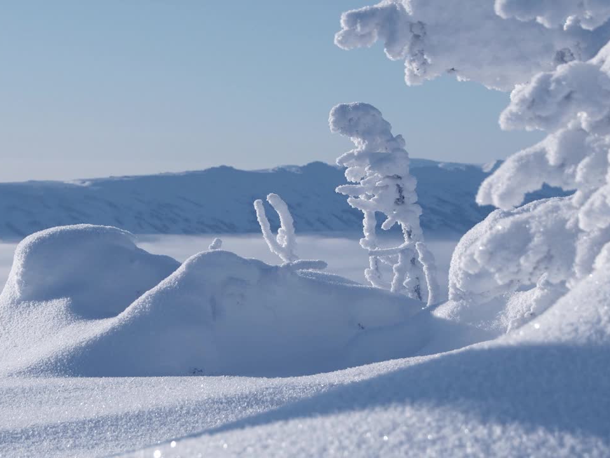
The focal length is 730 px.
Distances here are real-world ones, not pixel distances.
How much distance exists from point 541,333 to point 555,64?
545 centimetres

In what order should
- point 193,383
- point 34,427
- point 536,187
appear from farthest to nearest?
point 193,383
point 34,427
point 536,187

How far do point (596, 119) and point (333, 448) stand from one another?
11.1 feet

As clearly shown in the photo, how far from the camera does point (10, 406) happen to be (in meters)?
8.22

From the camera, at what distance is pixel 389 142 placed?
1940cm

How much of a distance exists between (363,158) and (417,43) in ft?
32.0

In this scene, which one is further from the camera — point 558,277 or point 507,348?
point 558,277

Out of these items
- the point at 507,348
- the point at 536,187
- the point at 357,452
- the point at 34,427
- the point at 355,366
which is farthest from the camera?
the point at 355,366

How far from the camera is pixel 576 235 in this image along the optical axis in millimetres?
6200

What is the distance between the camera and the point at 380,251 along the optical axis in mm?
17723

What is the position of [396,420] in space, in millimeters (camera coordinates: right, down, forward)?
(511, 1064, 4084)

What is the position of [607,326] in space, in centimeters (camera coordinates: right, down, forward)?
(188, 60, 456)

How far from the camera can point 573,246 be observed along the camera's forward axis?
6172mm

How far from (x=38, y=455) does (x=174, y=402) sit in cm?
135

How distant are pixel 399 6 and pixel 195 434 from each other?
6.59 meters

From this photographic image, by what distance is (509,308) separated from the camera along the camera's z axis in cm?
1138

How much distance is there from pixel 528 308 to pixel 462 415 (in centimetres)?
641

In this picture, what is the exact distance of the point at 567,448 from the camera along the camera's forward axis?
11.9 ft

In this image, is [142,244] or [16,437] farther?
[142,244]

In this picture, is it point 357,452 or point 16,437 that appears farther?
point 16,437

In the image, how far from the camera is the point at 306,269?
13392 millimetres

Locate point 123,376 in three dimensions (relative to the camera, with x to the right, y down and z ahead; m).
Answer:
(-2.64, 2.14, 10.63)

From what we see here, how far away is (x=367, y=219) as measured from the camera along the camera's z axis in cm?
2094
